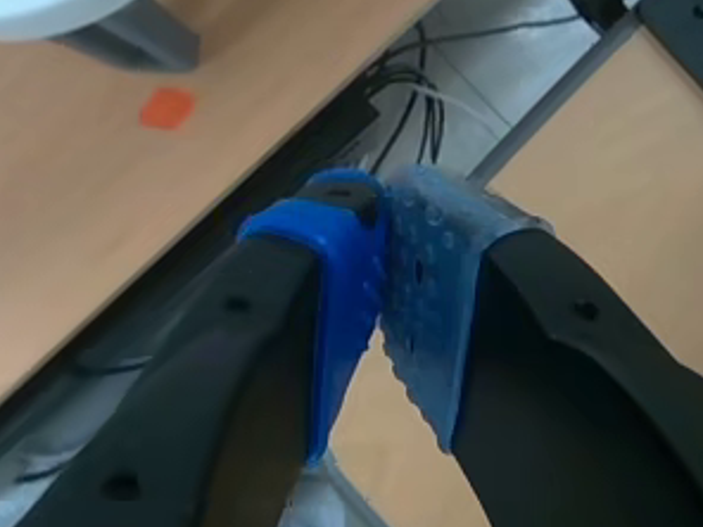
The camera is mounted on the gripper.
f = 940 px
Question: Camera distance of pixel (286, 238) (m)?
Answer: ~0.108 m

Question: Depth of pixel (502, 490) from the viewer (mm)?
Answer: ~105 mm

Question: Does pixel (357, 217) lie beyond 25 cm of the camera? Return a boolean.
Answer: false

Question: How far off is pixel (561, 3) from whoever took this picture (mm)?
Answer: ~1044 mm

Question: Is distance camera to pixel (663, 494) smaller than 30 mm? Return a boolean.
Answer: false

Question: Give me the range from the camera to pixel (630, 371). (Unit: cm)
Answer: ~8.4 cm

